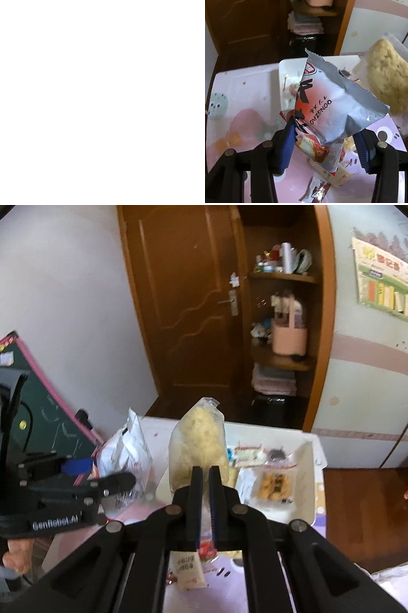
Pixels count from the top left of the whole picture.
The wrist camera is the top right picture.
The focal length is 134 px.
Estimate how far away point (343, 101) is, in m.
0.095
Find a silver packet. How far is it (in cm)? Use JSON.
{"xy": [336, 103], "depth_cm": 9.5}
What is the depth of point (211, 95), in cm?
37.9
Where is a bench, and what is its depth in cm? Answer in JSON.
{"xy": [241, 90], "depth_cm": 41.8}
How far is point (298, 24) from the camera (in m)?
1.056
